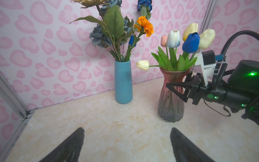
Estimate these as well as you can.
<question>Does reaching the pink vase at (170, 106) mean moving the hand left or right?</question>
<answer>Right, that's it.</answer>
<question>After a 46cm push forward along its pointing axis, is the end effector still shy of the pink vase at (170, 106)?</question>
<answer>no</answer>
